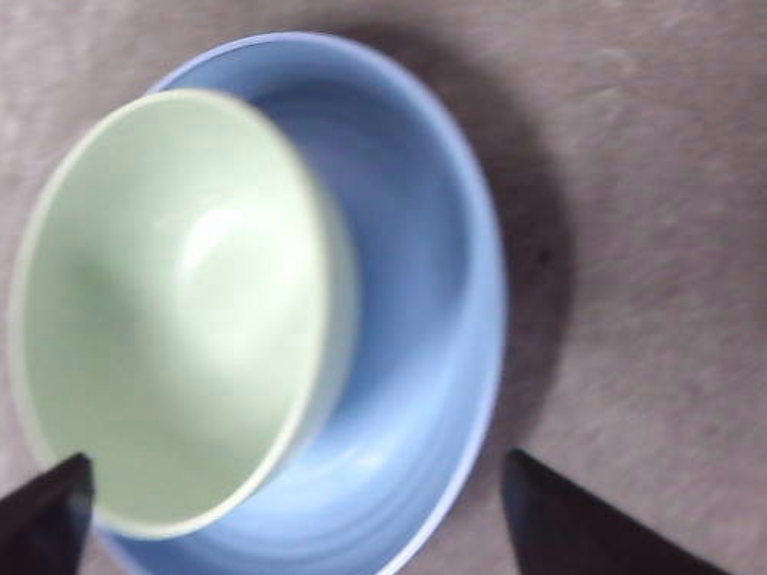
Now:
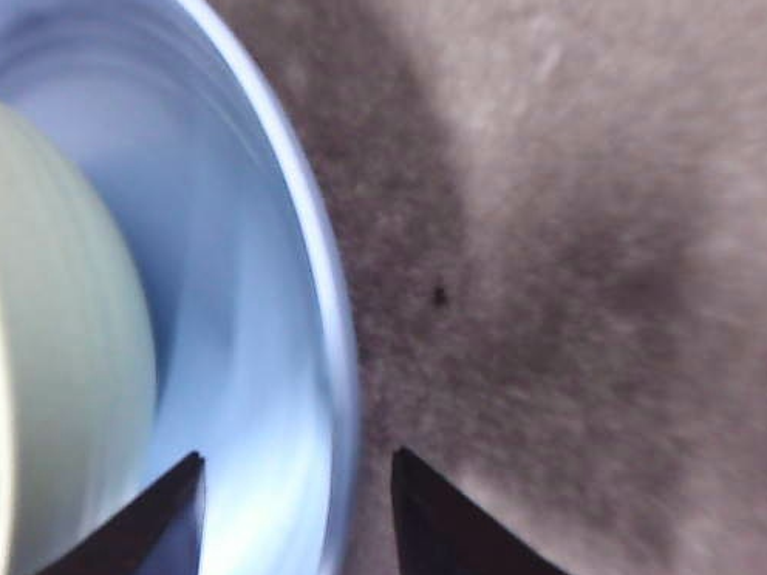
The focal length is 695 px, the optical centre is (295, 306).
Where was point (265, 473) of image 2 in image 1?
[418, 382]
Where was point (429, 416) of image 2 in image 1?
[538, 330]
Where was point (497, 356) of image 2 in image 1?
[583, 287]
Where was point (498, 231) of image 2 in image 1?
[583, 211]
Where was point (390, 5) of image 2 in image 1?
[512, 86]
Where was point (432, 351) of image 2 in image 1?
[540, 290]
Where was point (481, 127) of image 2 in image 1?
[572, 152]
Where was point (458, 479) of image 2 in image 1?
[558, 368]
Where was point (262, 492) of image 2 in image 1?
[416, 396]
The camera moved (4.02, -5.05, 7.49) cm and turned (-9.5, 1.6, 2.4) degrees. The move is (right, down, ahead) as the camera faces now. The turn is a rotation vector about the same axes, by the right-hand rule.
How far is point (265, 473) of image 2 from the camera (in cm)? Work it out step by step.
Match in image 1: (418, 382)
Lens distortion: small
Corrected for the turn = (418, 382) rotated by (9.5, -1.6, -2.4) degrees = (398, 262)
Disparity in y = 262 - 473 = -211 px
Pixels from centre = 262 - 306 = -44 px
Depth = (focal length * move down - pixels from centre * move ahead) / disparity = (695 * (-5.05) - (-44) * 7.49) / (-211) = (-3509.75 - (-329.56)) / (-211) = -3180.19 / (-211) = 15.1 cm
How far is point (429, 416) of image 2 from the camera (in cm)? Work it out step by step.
Match in image 1: (538, 330)
Lens distortion: small
Corrected for the turn = (538, 330) rotated by (9.5, -1.6, -2.4) degrees = (517, 205)
Disparity in y = 205 - 416 = -211 px
Pixels from centre = 205 - 306 = -101 px
Depth = (focal length * move down - pixels from centre * move ahead) / disparity = (695 * (-5.05) - (-101) * 7.49) / (-211) = (-3509.75 - (-756.49)) / (-211) = -2753.26 / (-211) = 13.0 cm
